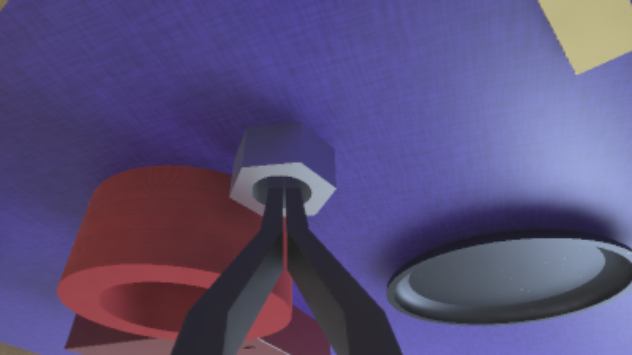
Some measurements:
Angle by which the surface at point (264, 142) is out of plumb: 0 degrees
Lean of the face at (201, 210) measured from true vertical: 0 degrees
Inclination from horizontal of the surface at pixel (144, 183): 90 degrees
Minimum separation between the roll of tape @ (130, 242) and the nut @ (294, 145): 0.7 cm
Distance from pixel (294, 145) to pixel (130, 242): 7.8 cm
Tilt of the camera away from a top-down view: 55 degrees
